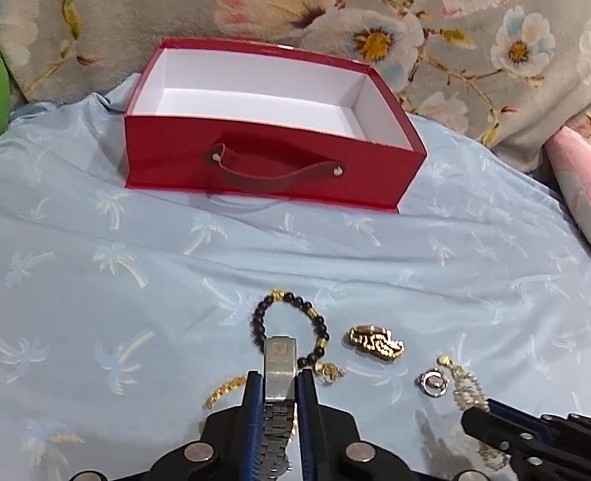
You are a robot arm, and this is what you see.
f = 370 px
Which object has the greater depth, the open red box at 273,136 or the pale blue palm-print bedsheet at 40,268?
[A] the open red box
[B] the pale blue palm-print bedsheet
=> A
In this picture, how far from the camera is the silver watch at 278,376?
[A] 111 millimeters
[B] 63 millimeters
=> A
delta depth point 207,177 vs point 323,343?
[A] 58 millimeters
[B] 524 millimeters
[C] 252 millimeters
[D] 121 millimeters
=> D
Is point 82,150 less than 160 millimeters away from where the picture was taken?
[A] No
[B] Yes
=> A
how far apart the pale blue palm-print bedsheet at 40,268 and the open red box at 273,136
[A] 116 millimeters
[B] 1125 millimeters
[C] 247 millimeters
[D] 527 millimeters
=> C
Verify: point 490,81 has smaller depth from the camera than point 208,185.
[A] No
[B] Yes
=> A
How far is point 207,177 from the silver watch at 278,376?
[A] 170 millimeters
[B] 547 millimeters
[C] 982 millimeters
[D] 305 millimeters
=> D
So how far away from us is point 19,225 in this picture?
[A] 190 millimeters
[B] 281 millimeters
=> B
